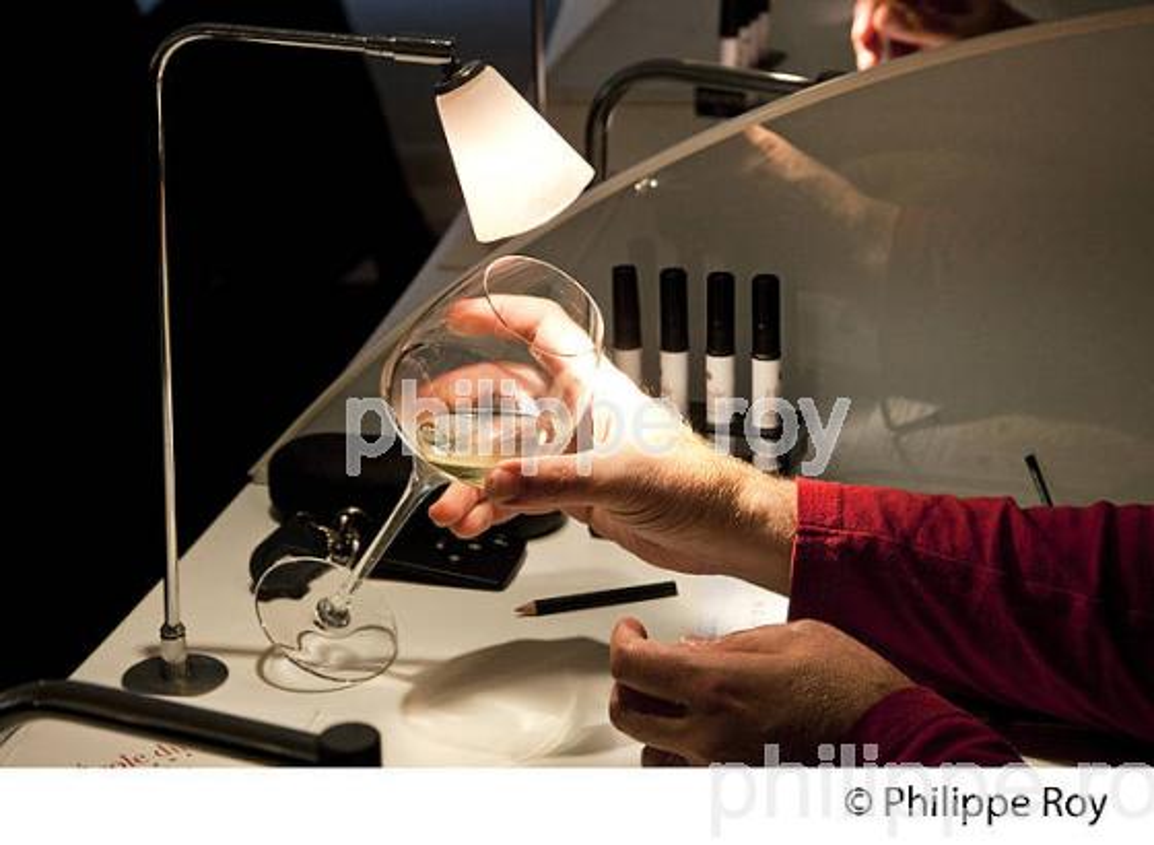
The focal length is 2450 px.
measured distance the black marker @ (765, 359) to the desk lamp @ (493, 192): 33 centimetres.
the wine glass length estimate: 23 centimetres.
approx. length of the desk lamp @ (493, 192): 33 centimetres.
approx. length of the wine glass foot: 8 centimetres.
max-extent winner the pencil @ (598, 598) vs the black marker @ (765, 359): The black marker.
